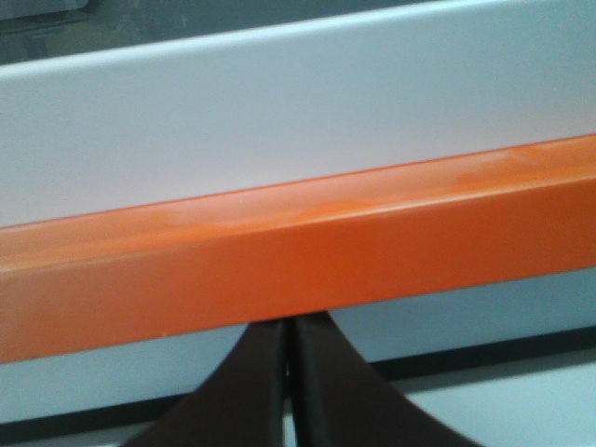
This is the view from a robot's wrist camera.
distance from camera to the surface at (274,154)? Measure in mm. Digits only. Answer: 115
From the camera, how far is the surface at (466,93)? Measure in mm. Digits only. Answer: 114
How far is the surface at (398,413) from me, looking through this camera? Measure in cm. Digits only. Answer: 6.5
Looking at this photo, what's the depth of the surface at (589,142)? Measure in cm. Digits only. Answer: 10.7
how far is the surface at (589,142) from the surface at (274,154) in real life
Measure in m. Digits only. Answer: 0.074
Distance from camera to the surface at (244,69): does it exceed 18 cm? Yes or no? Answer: No.
